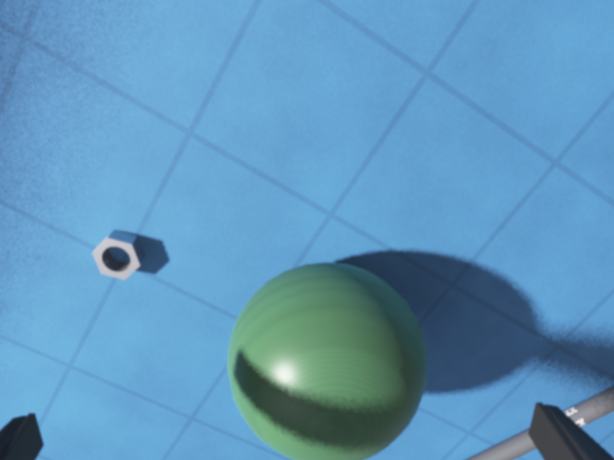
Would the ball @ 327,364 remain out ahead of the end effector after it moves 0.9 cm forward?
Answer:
Yes
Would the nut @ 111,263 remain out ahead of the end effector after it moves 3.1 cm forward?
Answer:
Yes
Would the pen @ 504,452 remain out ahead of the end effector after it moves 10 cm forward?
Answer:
No
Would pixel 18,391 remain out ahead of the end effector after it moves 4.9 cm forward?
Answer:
Yes
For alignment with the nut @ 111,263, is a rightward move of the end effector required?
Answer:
No
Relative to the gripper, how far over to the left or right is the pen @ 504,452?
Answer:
Right 84 mm
